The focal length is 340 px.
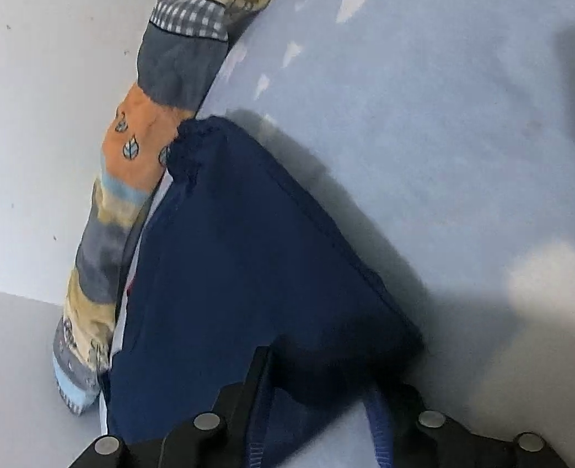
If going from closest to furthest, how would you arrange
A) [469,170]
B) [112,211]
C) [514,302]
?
[514,302]
[469,170]
[112,211]

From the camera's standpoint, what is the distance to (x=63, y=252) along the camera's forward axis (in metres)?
1.169

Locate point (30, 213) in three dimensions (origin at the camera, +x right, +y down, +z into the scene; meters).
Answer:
(-0.986, -0.102, 1.023)

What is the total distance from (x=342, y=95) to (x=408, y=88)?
0.172 feet

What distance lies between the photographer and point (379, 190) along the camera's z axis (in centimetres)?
14.8

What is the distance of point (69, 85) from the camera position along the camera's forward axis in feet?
2.775

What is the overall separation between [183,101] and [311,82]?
335mm

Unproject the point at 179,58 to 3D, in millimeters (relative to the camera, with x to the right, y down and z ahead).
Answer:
(-162, -264, 441)

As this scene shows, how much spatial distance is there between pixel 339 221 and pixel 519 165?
9.1 cm

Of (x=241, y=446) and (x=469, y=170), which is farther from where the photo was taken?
(x=469, y=170)

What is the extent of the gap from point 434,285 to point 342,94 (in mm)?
130

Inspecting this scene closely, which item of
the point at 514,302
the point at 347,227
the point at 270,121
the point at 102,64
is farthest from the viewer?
the point at 102,64

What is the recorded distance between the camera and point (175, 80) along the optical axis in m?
0.464

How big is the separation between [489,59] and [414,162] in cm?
5.8

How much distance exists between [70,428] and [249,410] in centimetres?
127.6

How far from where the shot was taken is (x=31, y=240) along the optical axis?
3.556 ft

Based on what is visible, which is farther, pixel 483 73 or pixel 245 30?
pixel 245 30

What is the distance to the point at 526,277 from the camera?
0.084m

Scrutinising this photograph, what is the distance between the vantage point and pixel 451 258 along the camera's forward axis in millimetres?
109

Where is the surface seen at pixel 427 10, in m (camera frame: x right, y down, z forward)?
(0.072, -0.123, 0.143)

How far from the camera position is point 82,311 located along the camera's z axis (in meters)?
0.722

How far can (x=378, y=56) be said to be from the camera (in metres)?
0.170

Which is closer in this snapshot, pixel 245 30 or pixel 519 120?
pixel 519 120
